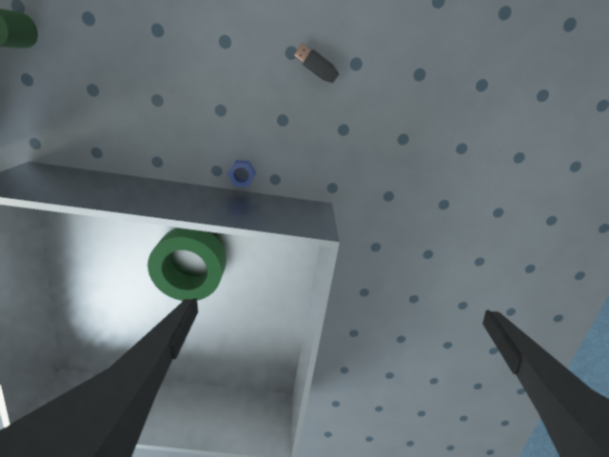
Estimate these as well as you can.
<question>Check whether the bin located at (111, 302) lies at a greater depth than the cylinder located at (16, 29). Write 1 for yes and 0 for no.</question>
<answer>1</answer>
<question>What is the distance between the camera and the nut located at (236, 179)?</question>
<answer>25.9 cm</answer>
<question>Say the depth of the plug located at (317, 64).</question>
<answer>22.9 cm</answer>
